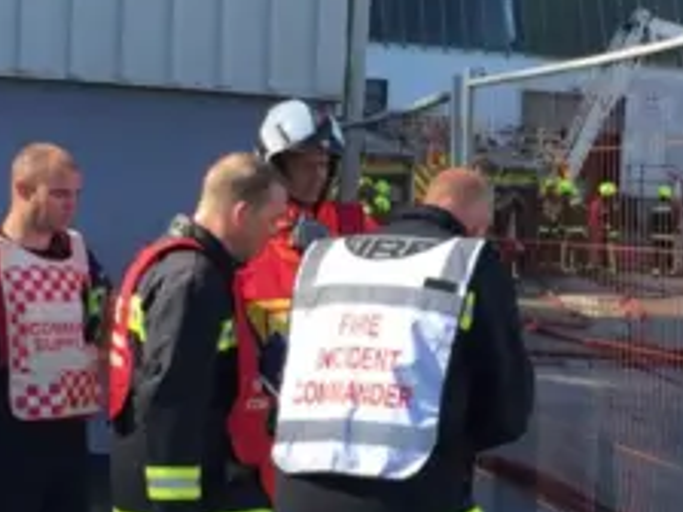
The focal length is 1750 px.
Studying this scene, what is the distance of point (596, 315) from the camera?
5.95 m

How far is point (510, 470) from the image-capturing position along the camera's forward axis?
6.99 metres

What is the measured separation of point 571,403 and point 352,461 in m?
2.80

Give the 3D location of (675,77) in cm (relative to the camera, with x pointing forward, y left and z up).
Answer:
(532, -102, 55)

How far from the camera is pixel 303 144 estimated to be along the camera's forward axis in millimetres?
5560

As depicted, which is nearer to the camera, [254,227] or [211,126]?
[254,227]

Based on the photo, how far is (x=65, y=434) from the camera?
5249 millimetres

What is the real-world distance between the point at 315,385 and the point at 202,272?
2.17ft

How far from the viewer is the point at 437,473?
385cm

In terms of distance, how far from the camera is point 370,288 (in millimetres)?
3913

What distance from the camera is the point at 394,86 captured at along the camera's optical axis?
113ft

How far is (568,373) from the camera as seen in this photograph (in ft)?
21.3

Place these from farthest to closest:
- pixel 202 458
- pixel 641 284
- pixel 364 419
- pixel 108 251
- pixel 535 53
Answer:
pixel 535 53, pixel 108 251, pixel 641 284, pixel 202 458, pixel 364 419

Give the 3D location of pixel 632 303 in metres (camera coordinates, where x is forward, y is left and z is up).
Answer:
(5.51, -0.92, -0.15)

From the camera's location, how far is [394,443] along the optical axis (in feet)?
12.4

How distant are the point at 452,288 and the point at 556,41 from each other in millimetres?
33724

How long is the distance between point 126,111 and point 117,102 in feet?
0.22

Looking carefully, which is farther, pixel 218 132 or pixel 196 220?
pixel 218 132

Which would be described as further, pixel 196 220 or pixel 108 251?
pixel 108 251

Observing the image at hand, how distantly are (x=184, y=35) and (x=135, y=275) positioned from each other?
4.75 m

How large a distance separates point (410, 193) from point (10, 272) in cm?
459

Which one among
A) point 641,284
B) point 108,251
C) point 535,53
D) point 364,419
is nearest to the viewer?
point 364,419

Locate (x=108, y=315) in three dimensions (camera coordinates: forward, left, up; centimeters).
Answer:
(545, 71, -18)
